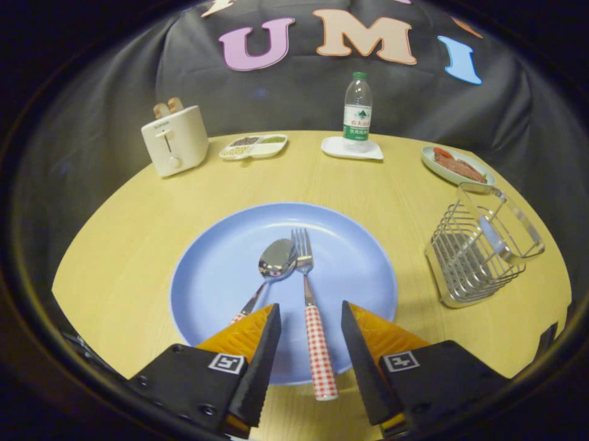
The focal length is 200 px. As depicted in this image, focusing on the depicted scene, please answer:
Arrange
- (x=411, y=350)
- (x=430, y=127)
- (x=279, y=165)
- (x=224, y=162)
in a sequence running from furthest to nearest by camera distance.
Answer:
(x=430, y=127), (x=224, y=162), (x=279, y=165), (x=411, y=350)

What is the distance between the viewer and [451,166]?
0.325 m

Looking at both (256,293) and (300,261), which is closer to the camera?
(256,293)

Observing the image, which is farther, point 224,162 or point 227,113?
point 227,113

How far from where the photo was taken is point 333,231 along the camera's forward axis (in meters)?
0.215

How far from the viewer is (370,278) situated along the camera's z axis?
161 mm

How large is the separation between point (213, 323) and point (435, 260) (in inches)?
8.89

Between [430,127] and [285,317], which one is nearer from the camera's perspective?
[285,317]

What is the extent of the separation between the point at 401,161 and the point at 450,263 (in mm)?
343

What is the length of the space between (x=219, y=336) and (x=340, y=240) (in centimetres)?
15.7

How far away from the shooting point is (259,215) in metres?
0.237

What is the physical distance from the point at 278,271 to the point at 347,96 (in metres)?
0.421

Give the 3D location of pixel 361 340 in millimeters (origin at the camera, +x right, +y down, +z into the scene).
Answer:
(33, 72, 83)

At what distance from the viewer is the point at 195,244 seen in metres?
0.197

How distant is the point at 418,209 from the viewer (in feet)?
0.852

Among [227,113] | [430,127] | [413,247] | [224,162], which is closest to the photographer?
[413,247]

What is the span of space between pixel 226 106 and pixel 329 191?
2.172ft

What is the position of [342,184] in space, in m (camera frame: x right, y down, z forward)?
(0.079, -0.069, 0.323)

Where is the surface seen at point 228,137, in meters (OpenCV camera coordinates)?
(-0.236, -0.332, 0.622)

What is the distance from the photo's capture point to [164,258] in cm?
21.9

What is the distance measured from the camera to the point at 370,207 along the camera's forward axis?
0.269 m

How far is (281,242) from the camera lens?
0.211 m

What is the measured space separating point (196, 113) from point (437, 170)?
0.579m
